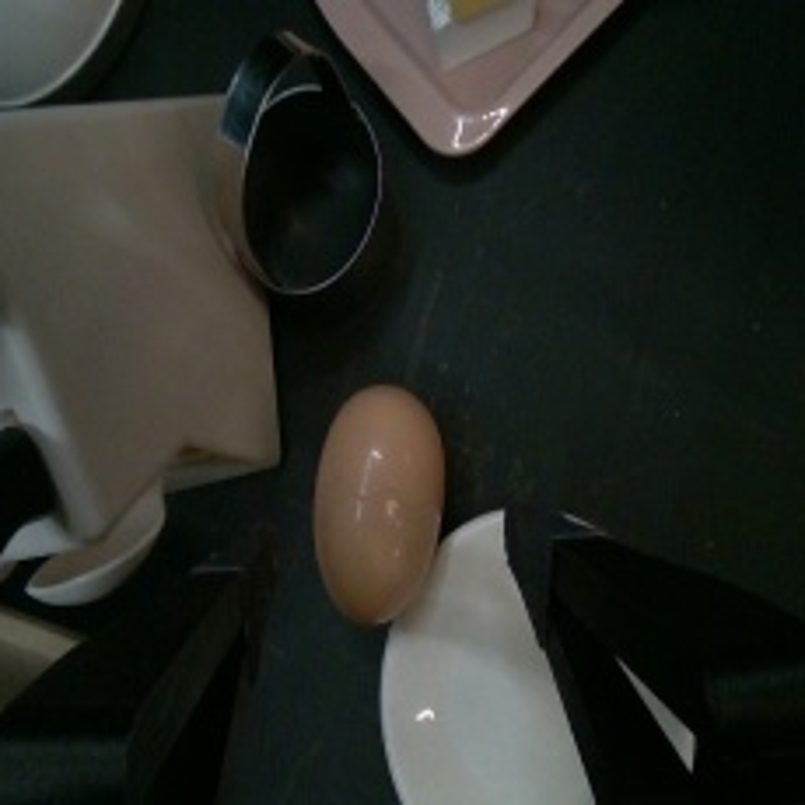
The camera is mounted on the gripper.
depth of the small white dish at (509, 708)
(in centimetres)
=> 19.5 centimetres
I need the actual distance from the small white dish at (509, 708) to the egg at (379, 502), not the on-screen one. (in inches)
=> 2.9 inches
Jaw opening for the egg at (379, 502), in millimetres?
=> 45 millimetres
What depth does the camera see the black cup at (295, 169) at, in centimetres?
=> 24.9 centimetres
